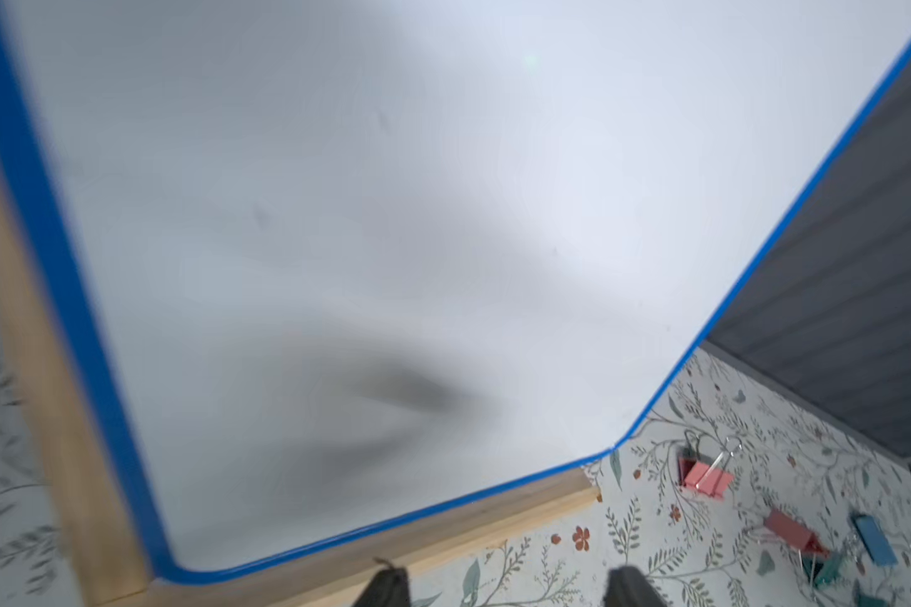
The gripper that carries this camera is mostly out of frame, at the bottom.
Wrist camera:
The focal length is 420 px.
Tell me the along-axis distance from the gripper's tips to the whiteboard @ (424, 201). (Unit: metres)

0.029 metres

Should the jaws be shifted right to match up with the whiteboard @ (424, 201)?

no

